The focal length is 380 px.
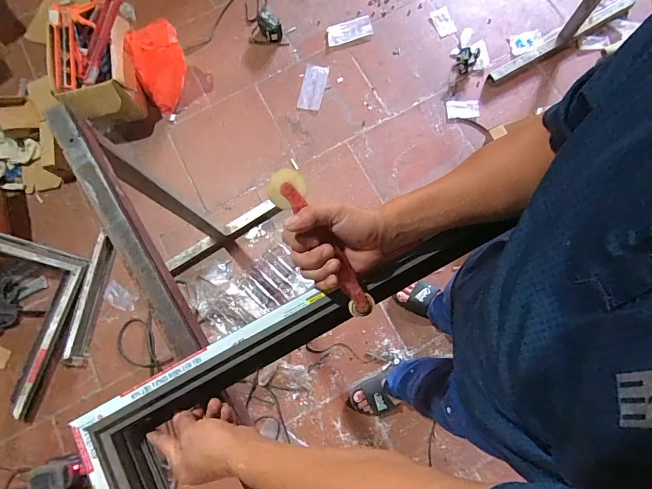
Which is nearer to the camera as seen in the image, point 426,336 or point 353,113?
point 426,336

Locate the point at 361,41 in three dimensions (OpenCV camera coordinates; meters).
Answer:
(0.143, -0.825, 1.553)

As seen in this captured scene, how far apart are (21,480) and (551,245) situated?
1720 mm

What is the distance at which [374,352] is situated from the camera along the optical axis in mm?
1314

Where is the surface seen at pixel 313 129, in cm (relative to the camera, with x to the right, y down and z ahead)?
(-4.7, -44.4, 148.1)

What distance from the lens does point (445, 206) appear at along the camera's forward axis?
17.60 inches

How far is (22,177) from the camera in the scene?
1467 mm

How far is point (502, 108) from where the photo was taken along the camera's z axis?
1.47 metres

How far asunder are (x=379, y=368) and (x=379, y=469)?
3.297ft

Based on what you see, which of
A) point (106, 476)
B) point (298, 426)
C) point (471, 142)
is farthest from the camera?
point (471, 142)

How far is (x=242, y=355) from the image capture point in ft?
1.57

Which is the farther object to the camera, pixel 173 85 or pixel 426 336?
pixel 173 85

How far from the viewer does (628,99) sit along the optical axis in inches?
11.30

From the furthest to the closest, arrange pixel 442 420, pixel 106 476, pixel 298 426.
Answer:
pixel 298 426 → pixel 442 420 → pixel 106 476

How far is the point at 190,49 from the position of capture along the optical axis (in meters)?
1.52

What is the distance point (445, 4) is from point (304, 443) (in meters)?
1.77

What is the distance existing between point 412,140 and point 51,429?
1.65m

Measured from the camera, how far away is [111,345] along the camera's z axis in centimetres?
137.7

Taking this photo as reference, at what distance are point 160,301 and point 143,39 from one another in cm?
116.7

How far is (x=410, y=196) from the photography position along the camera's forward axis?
1.496 ft

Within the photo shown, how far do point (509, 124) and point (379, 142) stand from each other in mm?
467

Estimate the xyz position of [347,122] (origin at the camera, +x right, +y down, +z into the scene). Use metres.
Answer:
(0.085, -0.473, 1.484)
